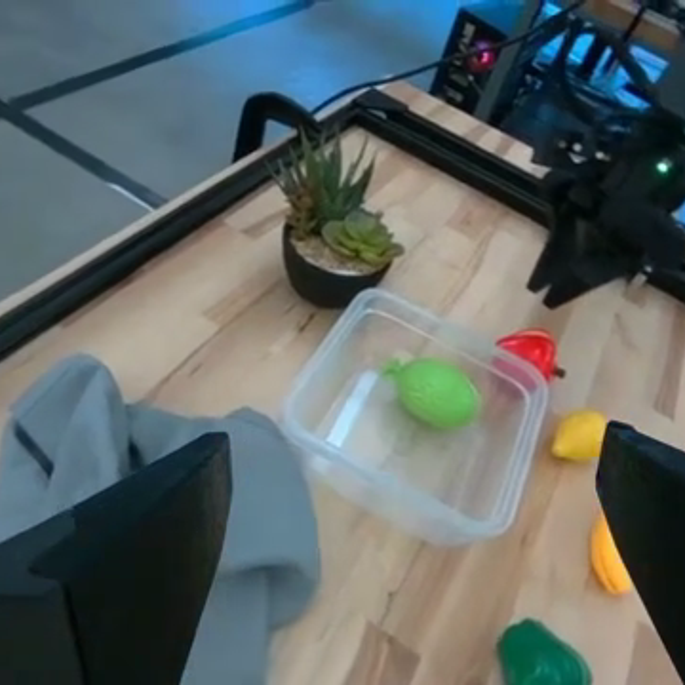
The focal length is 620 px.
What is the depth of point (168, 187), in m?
2.004
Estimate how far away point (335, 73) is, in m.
2.908
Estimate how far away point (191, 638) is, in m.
0.089
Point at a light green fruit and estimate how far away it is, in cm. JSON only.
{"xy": [438, 396], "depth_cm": 48.4}
